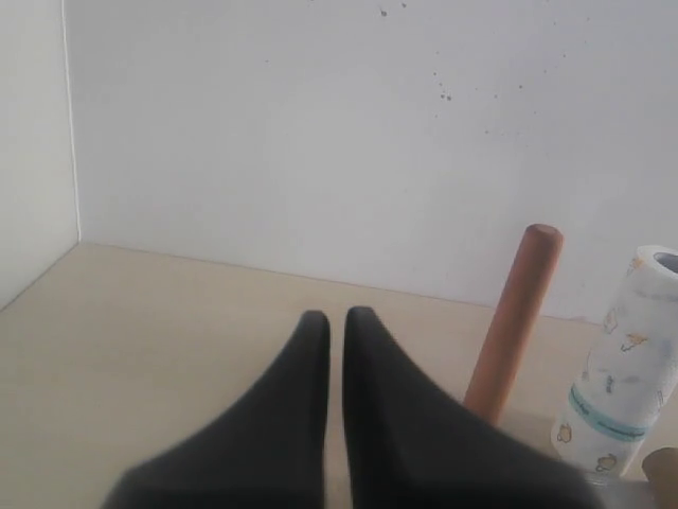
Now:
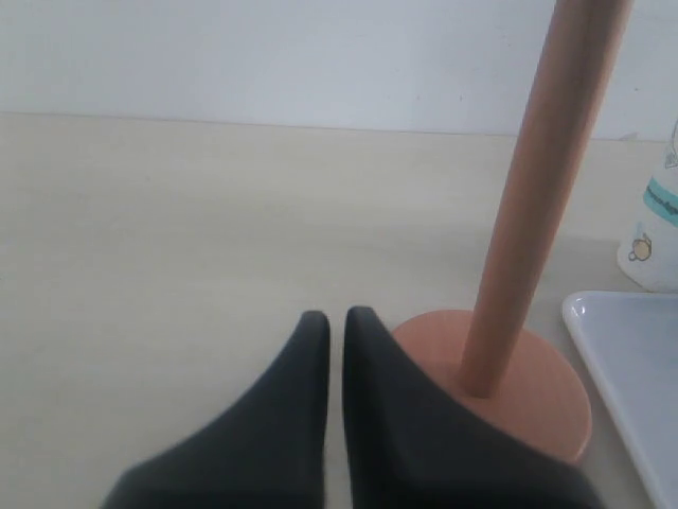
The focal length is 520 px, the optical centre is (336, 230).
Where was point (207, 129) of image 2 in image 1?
[246, 274]
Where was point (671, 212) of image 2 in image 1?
[583, 412]
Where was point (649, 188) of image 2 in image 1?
[572, 389]
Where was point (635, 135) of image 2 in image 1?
[582, 317]
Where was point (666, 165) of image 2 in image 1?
[582, 379]
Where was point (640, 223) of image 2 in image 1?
[565, 414]
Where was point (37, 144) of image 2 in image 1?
[115, 277]
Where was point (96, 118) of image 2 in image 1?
[160, 254]
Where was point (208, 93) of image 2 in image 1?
[251, 247]
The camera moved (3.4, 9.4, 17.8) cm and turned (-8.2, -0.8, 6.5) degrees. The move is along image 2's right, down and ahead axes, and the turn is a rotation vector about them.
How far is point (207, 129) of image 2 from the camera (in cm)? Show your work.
Match in image 1: (246, 274)
Lens distortion: small
Without the rotation = (246, 274) rotated by (8.2, 0.8, -6.5) degrees = (255, 209)
Disparity in y = 209 − 129 = 80 px
Pixels from centre = 209 − 230 = -21 px
Depth = (focal length × move down − pixels from centre × move ahead) ÷ disparity = (520 × 9.4 − (-21) × 17.8) ÷ 80 = (4888 − (-373.8)) ÷ 80 = 5261.8 ÷ 80 = 65.8 cm
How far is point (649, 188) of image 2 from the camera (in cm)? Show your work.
Match in image 1: (572, 389)
Lens distortion: small
Without the rotation = (572, 389) rotated by (8.2, 0.8, -6.5) degrees = (586, 284)
Disparity in y = 284 − 188 = 96 px
Pixels from centre = 284 − 230 = 54 px
Depth = (focal length × move down − pixels from centre × move ahead) ÷ disparity = (520 × 9.4 − 54 × 17.8) ÷ 96 = (4888 − 961.2) ÷ 96 = 3926.8 ÷ 96 = 40.9 cm
